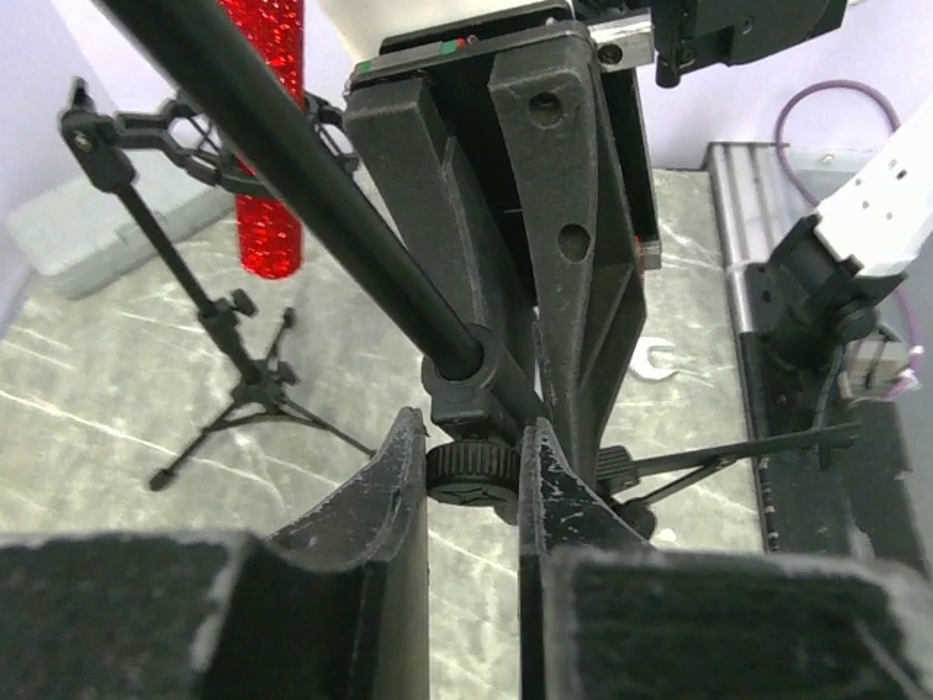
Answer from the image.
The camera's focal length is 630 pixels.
Turning the image 90 degrees counterclockwise, in which half would the tripod stand at x=88, y=130 land, top or bottom?
=> Bottom
Is the left half of the image free of the red microphone at x=280, y=254?
=> No
